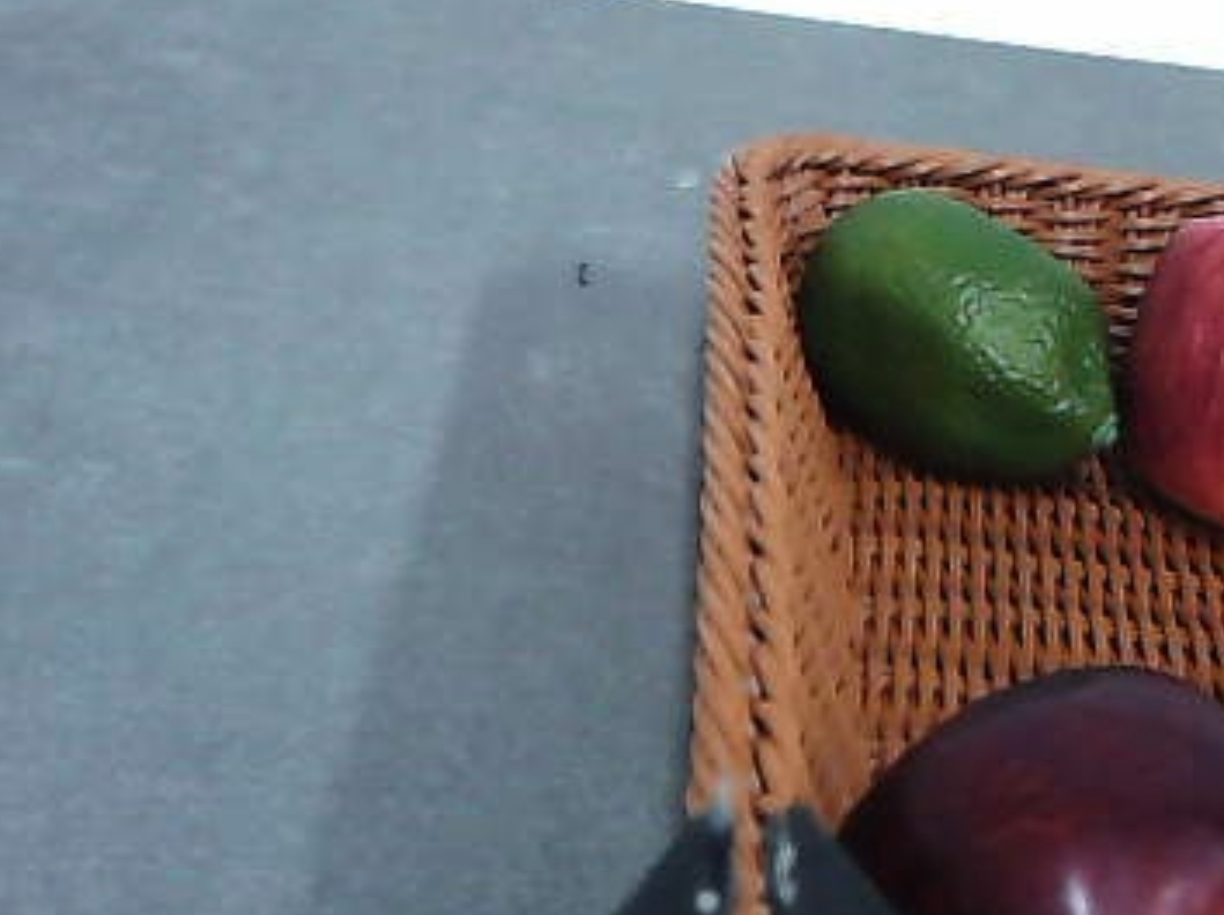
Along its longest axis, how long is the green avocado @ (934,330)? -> 8.2 centimetres
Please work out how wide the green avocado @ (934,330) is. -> 5.8 centimetres
